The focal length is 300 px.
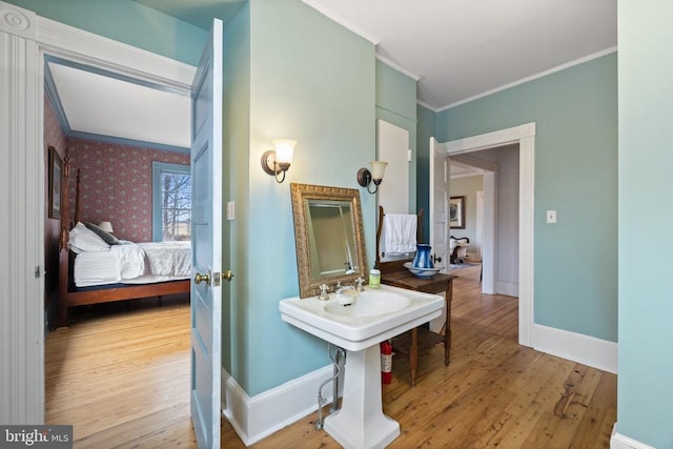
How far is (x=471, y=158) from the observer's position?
3965 mm

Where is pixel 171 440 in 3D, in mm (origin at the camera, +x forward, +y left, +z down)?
(1618, 901, 1180)

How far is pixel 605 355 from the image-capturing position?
2.39 m

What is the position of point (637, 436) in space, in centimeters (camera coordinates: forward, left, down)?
(139, -142, 100)

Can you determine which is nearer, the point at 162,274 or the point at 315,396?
the point at 315,396

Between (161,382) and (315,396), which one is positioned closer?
(315,396)

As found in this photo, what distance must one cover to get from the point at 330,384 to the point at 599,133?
2.89 meters

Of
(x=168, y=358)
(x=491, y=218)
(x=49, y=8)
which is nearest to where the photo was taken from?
(x=49, y=8)

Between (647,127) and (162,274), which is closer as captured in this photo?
(647,127)

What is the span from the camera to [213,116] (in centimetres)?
124

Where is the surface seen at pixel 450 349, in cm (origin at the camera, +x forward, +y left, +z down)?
(266, -103, 113)

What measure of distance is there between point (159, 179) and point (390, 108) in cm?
480

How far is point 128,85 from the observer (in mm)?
3088

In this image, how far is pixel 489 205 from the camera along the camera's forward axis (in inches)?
194

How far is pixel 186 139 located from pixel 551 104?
5167mm

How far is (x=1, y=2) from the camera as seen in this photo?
1.34 metres

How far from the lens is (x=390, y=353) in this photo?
2.14 metres

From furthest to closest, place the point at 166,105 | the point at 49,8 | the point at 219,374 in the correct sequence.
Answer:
the point at 166,105, the point at 49,8, the point at 219,374

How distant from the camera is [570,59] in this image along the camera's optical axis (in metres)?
2.51

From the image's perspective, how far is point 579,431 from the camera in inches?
65.7

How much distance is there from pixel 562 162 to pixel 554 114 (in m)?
0.45

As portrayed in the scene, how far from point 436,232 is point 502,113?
141 centimetres

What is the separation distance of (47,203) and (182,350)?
7.50ft
